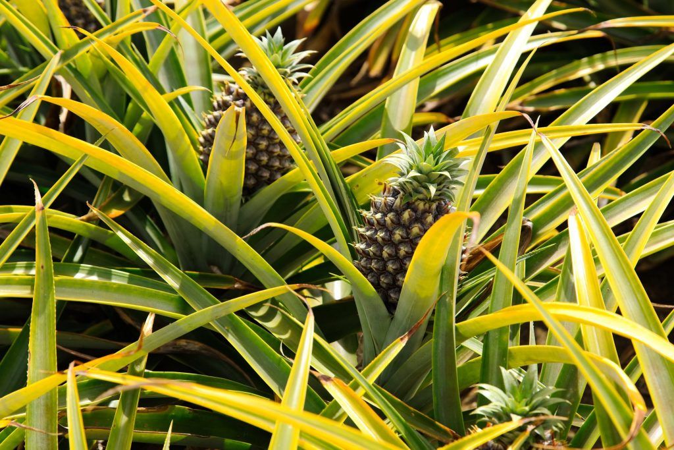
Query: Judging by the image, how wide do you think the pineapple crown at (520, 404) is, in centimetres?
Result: 9.5 cm
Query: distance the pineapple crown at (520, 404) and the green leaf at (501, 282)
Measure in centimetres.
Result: 16.7 cm
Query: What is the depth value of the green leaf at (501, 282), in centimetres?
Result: 96.6 cm
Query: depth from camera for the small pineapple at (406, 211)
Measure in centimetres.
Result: 98.3 cm
